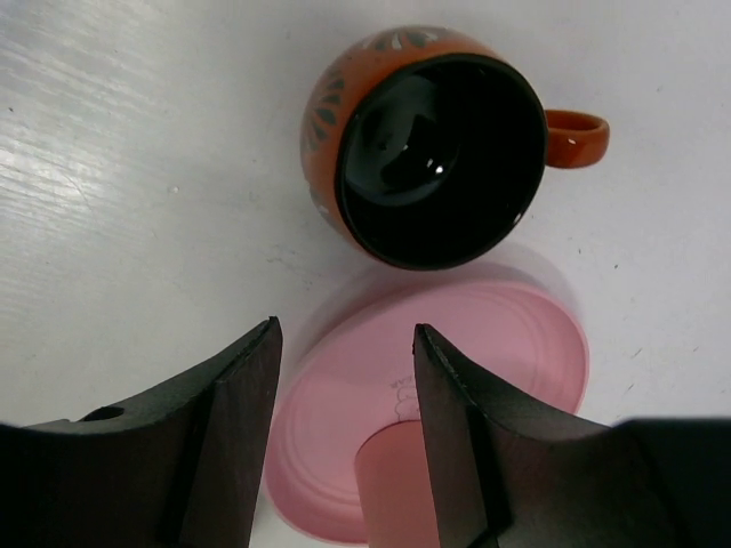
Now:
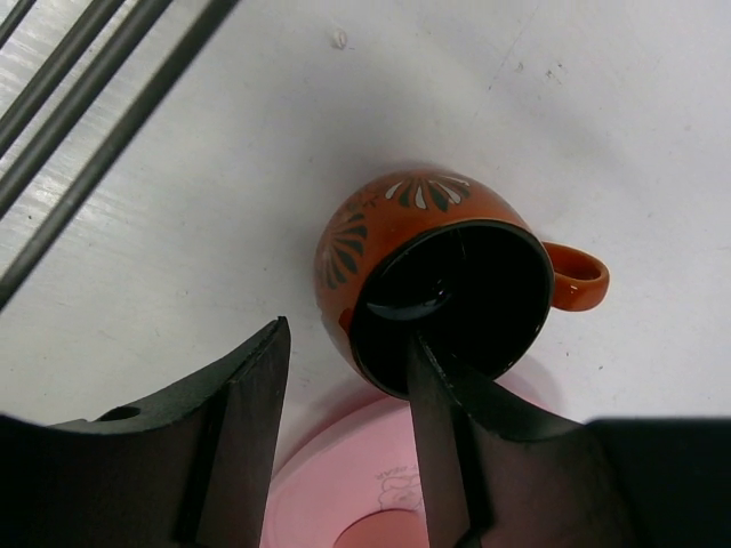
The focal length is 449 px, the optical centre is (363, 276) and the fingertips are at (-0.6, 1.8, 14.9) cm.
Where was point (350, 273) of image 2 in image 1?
[329, 126]
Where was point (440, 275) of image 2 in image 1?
[435, 144]
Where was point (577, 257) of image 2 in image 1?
[575, 117]
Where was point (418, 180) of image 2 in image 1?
[395, 30]
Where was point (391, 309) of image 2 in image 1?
[384, 194]
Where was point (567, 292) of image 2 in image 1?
[564, 149]
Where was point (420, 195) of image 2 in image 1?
[397, 39]
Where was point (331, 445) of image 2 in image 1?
[337, 347]
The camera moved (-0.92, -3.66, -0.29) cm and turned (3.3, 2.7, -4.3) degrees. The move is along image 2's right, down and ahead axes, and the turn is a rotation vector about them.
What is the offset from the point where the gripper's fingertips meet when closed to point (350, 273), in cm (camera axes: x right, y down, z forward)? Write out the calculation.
Match in image 1: (329, 126)
Lens distortion: small
Corrected for the turn = (329, 126) rotated by (-3.3, -2.7, 4.3) degrees = (319, 151)
Parallax in y = 151 - 273 = -122 px
Pixels from centre = 151 - 276 = -125 px
Depth = (focal length * move down - pixels from centre * move ahead) / parallax = (449 * (-3.66) - (-125) * (-0.29)) / (-122) = (-1643.34 - 36.25) / (-122) = -1679.59 / (-122) = 13.8 cm
Right of the camera = (x - centre x) * depth / focal length = (350 - 363) * 13.8 / 449 = -0.4 cm
Down from the camera = (y - centre y) * depth / focal length = (273 - 276) * 13.8 / 449 = -0.1 cm
From the fingertips = (right, down, depth) - fingertips = (-0.4, -0.1, 13.8) - (-0.6, 1.8, 14.9) = (0.2, -1.9, -1.1) cm
Between the fingers? no
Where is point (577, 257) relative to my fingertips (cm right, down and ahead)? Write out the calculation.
Match in image 1: (575, 117)
Lens distortion: small
Corrected for the turn = (575, 117) rotated by (-3.3, -2.7, 4.3) degrees = (556, 163)
Parallax in y = 163 - 257 = -94 px
Pixels from centre = 163 - 276 = -113 px
Depth = (focal length * move down - pixels from centre * move ahead) / parallax = (449 * (-3.66) - (-113) * (-0.29)) / (-94) = (-1643.34 - 32.77) / (-94) = -1676.11 / (-94) = 17.8 cm
Right of the camera = (x - centre x) * depth / focal length = (577 - 363) * 17.8 / 449 = 8.5 cm
Down from the camera = (y - centre y) * depth / focal length = (257 - 276) * 17.8 / 449 = -0.8 cm
From the fingertips = (right, down, depth) - fingertips = (8.5, -0.8, 17.8) - (-0.6, 1.8, 14.9) = (9.1, -2.6, 2.9) cm
Between the fingers? no
